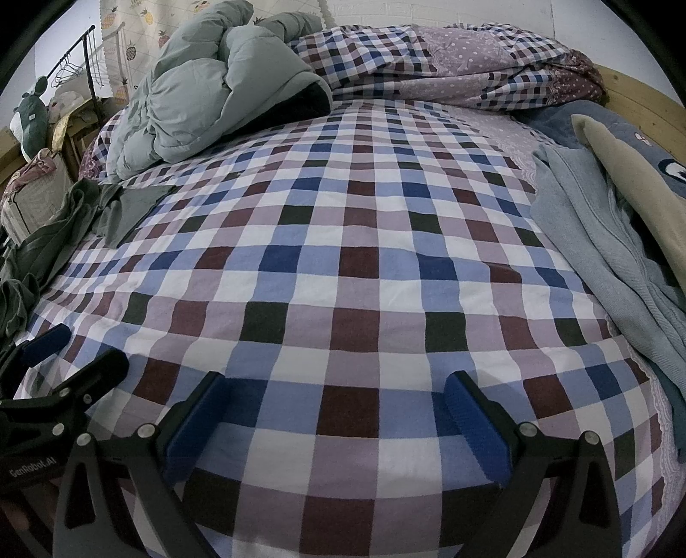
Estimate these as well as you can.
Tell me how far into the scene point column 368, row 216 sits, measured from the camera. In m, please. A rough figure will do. About 0.19 meters.
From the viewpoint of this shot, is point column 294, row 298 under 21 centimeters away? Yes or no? yes
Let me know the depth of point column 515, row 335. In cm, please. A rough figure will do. I'd estimate 12 centimeters.
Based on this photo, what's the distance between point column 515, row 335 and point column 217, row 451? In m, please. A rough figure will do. My estimate is 0.16 meters.
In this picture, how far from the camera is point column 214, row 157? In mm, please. Around 338 millimeters.
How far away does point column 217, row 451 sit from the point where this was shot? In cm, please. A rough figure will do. Around 8 centimeters.
